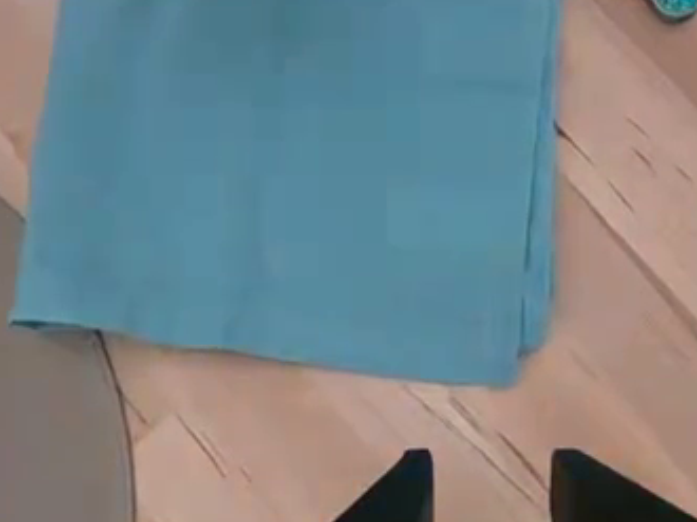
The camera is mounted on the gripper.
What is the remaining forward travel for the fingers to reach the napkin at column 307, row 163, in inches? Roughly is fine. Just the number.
8

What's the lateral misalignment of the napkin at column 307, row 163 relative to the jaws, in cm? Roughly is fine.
left: 6

